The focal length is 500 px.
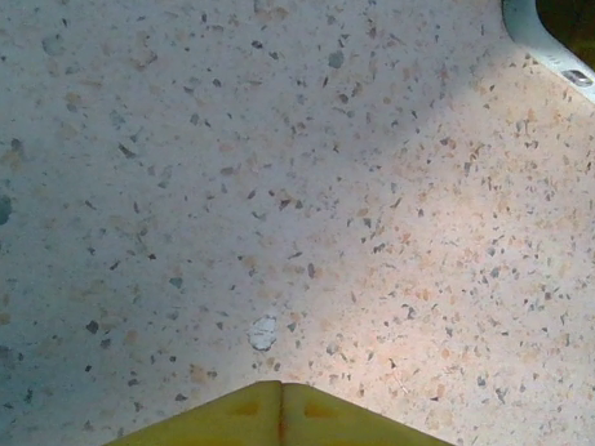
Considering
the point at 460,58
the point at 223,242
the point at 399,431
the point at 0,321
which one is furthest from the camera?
the point at 460,58

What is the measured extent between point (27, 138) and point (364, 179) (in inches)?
3.21

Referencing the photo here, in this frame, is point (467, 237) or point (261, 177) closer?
point (261, 177)

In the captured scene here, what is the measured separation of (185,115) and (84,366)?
0.190 feet

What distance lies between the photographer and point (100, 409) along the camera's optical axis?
0.341ft

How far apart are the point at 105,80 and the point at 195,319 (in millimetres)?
55

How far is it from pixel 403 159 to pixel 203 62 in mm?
62

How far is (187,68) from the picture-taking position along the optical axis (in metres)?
0.110

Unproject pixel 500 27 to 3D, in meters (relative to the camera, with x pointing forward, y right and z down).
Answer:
(0.159, 0.063, -0.061)

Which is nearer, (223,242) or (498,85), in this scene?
(223,242)

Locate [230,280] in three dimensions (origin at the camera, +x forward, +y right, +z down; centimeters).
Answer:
(11.8, -1.6, 1.3)

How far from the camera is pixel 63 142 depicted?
3.86 inches

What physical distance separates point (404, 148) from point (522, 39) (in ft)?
0.192

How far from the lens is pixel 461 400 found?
0.520 ft

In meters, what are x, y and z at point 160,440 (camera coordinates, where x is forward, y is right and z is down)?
(0.067, -0.019, 0.030)

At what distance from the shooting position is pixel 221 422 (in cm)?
7.2

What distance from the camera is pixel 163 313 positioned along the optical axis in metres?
0.110

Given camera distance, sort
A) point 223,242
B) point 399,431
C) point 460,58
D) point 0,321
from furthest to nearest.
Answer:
point 460,58 > point 223,242 > point 0,321 > point 399,431

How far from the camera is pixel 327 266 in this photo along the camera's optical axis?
0.430ft

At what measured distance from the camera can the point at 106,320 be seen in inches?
4.09

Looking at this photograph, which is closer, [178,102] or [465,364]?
[178,102]

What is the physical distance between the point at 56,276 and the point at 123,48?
49mm

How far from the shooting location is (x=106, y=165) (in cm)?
10.2
